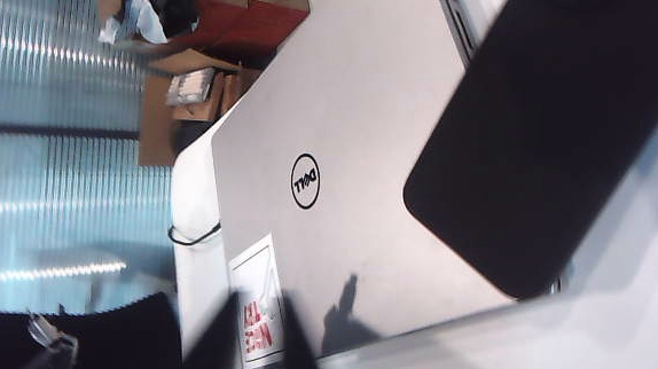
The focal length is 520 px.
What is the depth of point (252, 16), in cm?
176.3
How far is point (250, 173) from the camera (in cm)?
45.7
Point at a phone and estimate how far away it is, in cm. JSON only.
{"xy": [561, 97], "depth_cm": 21.3}
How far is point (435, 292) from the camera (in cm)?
26.4
